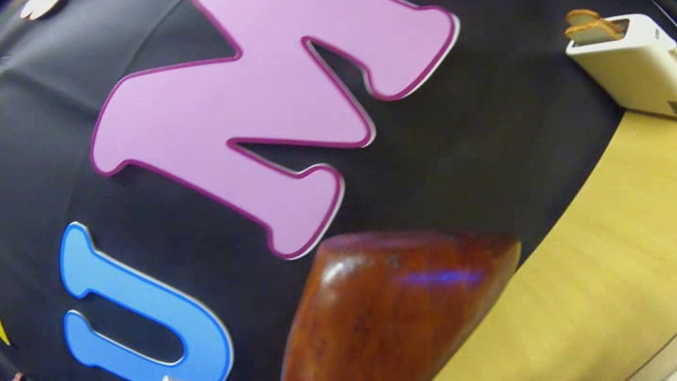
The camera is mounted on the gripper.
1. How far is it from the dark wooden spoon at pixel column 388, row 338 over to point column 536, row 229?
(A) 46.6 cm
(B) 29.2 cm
A
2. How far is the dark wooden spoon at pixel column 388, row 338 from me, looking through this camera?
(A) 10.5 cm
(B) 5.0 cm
B
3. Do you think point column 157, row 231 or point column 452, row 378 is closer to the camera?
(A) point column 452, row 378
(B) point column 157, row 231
B
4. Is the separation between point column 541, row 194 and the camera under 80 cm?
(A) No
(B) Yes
B
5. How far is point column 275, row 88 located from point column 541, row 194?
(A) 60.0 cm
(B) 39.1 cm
B
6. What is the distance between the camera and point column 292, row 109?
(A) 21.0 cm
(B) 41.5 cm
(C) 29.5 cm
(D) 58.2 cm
C
